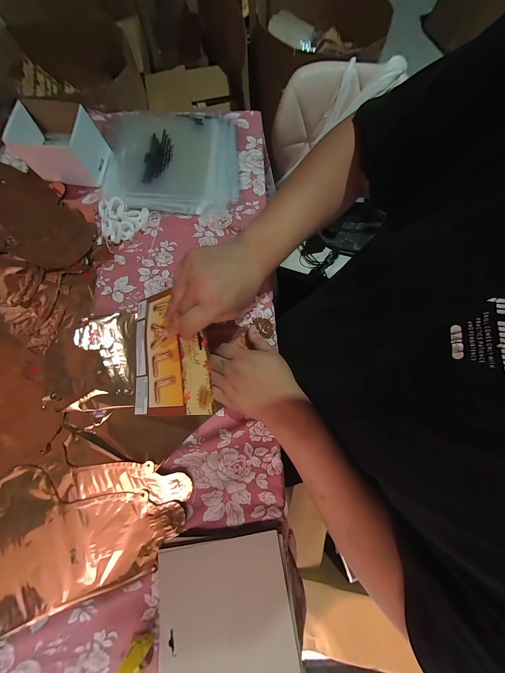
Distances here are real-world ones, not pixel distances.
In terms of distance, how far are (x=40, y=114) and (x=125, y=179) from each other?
6.76 inches

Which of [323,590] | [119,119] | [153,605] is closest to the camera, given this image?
[153,605]

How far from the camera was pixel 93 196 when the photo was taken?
17.19 inches

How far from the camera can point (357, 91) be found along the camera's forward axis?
611 millimetres

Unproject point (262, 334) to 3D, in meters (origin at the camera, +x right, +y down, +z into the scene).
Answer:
(0.016, -0.004, 0.384)

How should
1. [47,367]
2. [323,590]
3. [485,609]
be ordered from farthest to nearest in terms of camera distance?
[323,590], [47,367], [485,609]

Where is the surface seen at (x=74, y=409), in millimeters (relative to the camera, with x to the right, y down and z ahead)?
(-274, 113, 344)

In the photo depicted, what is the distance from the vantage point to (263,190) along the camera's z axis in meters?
0.45

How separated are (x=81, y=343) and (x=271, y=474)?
358mm

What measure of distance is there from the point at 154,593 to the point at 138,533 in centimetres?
7.8

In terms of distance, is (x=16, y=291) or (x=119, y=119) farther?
(x=119, y=119)

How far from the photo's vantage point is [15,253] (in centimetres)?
40.1

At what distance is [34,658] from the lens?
0.946ft

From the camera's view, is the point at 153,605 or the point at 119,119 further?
the point at 119,119

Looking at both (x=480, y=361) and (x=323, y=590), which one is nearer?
(x=480, y=361)

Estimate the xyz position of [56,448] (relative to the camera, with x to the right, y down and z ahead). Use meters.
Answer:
(-0.299, 0.170, 0.341)

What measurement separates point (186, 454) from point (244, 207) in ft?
1.48

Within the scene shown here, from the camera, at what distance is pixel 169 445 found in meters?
0.34

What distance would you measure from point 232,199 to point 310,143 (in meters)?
0.51

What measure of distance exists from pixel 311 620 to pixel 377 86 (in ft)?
5.16

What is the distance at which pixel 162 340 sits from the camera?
1.101ft

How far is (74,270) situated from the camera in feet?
1.31

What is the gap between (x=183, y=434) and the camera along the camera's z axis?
1.145ft
